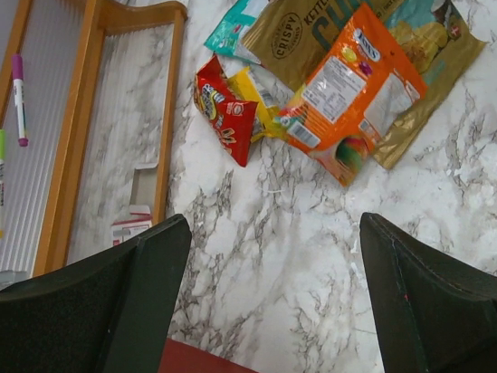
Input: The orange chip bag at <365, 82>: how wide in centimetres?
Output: 16.0 centimetres.
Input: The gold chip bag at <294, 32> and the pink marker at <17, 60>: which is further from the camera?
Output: The pink marker.
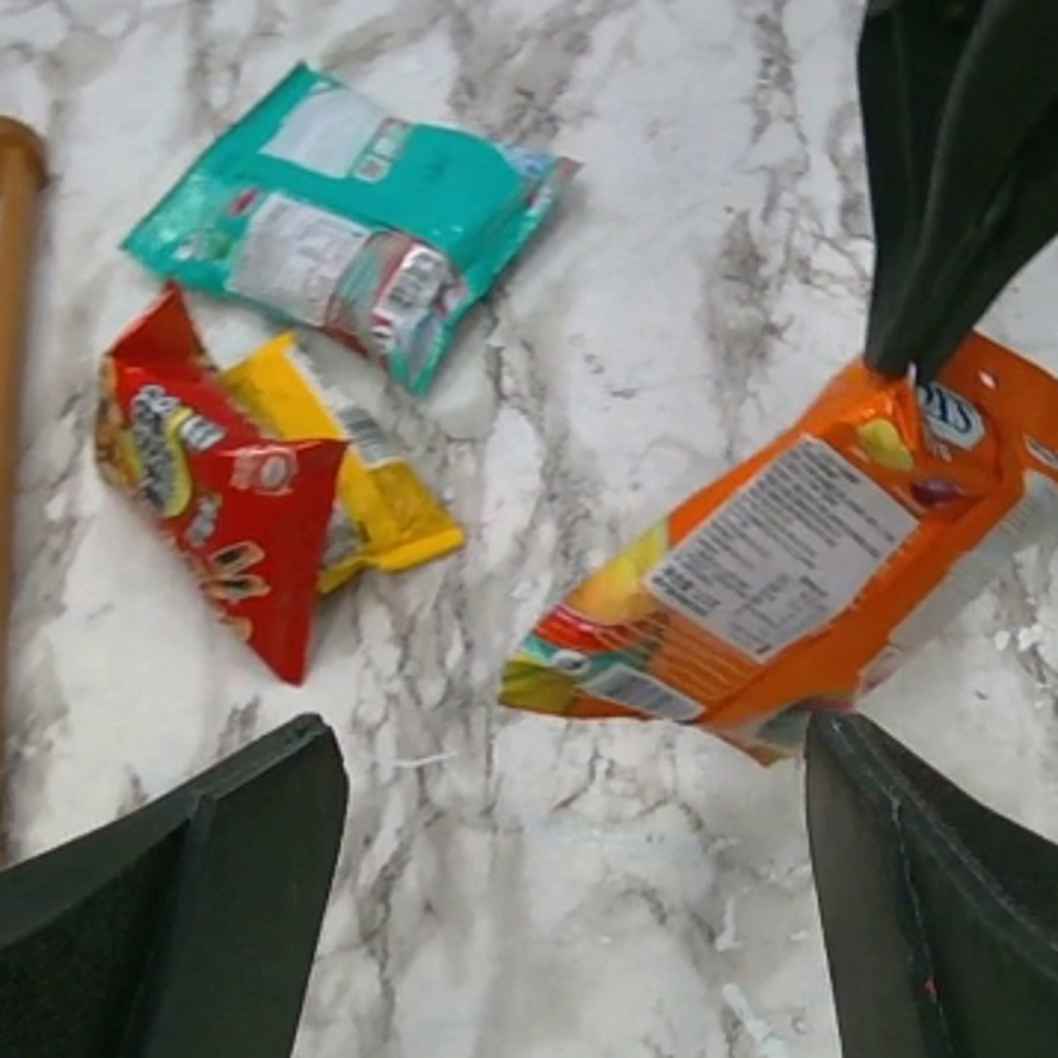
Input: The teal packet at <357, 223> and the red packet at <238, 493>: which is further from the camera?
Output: The teal packet.
